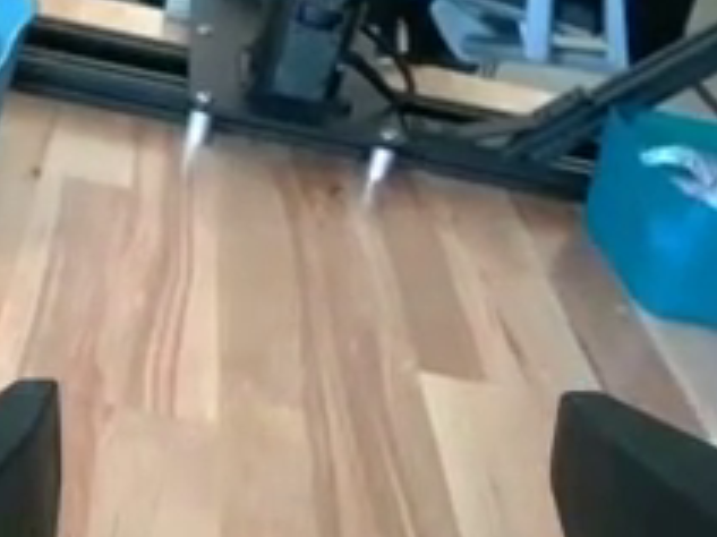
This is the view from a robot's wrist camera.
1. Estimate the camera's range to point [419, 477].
421 mm
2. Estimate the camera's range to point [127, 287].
475 mm
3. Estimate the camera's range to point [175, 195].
558 mm
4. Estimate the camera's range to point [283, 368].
456 mm
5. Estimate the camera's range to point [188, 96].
621 mm
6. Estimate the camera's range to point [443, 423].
456 mm
